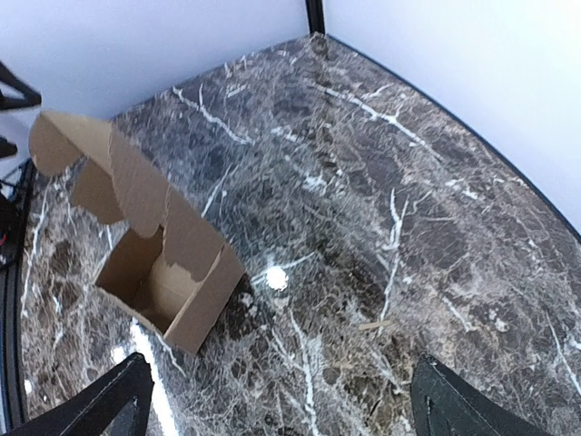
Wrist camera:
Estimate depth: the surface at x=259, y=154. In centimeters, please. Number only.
41.4
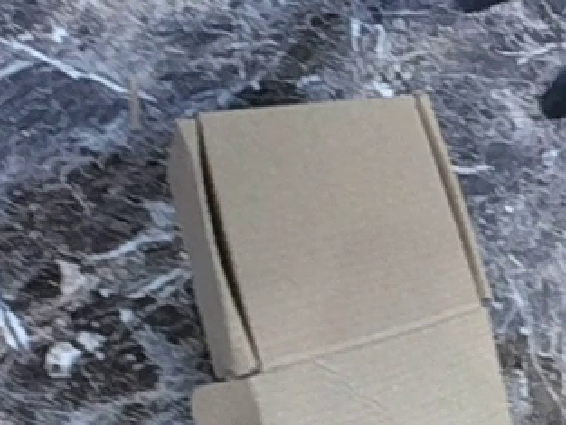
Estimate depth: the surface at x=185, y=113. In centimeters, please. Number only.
30.8
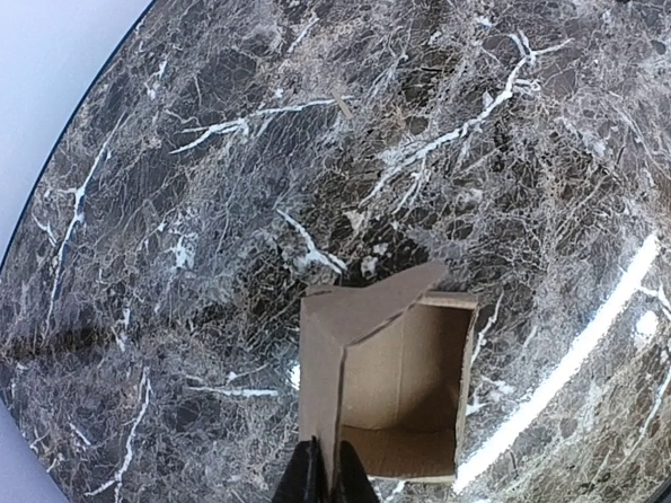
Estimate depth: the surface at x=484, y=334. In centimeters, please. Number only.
25.8
